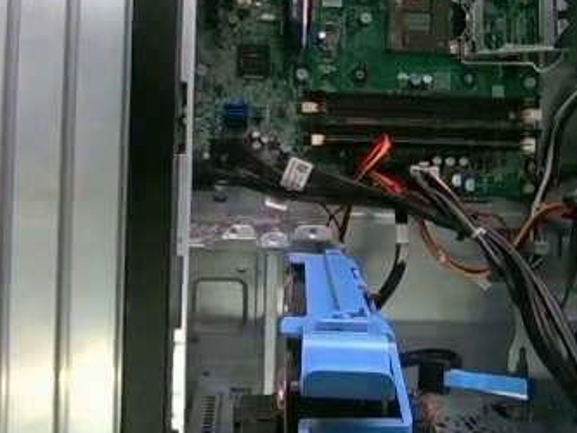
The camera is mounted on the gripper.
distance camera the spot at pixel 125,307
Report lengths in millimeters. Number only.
296
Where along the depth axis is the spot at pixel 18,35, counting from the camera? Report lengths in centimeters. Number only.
45.4
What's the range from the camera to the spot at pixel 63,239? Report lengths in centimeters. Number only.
46.4
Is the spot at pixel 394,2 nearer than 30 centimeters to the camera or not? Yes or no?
No.
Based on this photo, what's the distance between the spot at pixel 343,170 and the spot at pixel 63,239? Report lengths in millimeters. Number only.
193
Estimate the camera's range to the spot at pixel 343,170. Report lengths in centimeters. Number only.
44.7
